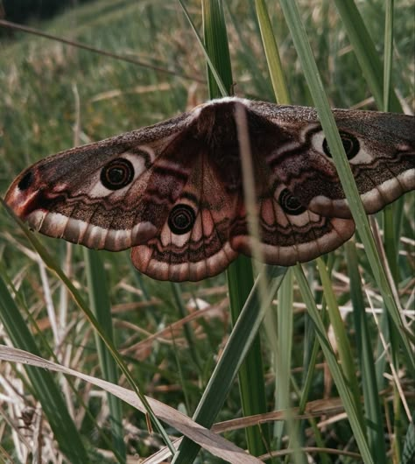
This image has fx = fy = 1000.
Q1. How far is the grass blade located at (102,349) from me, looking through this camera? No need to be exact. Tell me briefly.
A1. The grass blade located at (102,349) sits about 0.19 m away.

